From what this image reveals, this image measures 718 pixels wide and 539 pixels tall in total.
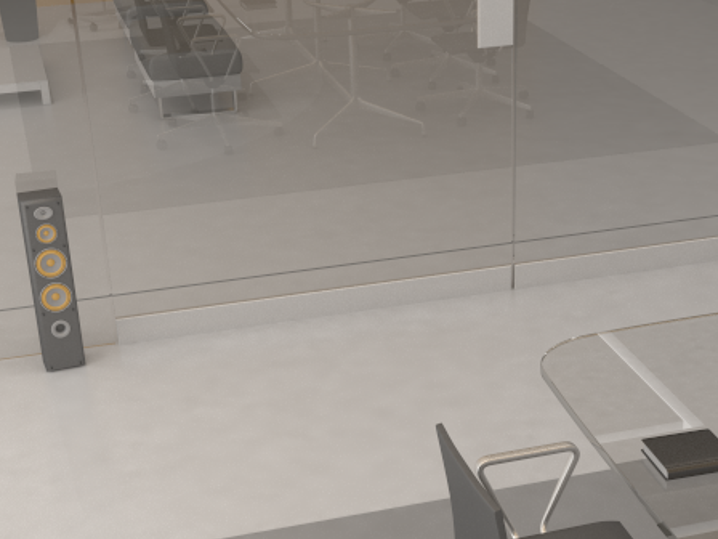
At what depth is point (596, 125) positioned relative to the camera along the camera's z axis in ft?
19.8

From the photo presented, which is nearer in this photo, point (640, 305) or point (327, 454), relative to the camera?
point (327, 454)

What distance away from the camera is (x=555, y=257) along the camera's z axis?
6.22 m

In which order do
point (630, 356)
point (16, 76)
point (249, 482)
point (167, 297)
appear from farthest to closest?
point (167, 297), point (16, 76), point (249, 482), point (630, 356)

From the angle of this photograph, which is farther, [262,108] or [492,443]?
[262,108]

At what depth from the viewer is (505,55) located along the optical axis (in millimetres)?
5820

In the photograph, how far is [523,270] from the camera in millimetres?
6189

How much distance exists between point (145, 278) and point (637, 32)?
2258 mm

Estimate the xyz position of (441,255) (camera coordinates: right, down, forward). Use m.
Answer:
(0.35, -0.06, 6.08)

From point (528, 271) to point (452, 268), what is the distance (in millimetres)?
348

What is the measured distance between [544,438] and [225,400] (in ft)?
4.00

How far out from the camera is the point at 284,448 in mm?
4993

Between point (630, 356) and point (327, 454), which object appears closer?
point (630, 356)

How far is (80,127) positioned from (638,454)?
2.88 meters

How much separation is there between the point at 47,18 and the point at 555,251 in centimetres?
233

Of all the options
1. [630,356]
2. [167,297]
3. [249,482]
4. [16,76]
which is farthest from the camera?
[167,297]

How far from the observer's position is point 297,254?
590 centimetres

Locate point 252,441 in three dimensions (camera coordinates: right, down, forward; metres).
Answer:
(-0.38, 0.61, 5.05)

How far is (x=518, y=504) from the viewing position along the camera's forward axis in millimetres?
4576

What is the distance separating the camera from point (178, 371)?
5594 millimetres

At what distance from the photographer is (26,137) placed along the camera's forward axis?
5.46 meters

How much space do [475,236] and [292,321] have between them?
33.8 inches

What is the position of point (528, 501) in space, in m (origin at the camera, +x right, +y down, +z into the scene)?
(0.55, 0.76, 4.59)
